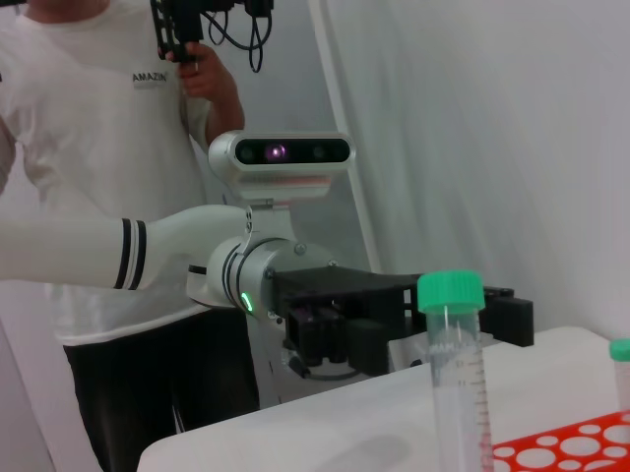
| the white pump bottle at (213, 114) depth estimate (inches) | no white pump bottle in view |
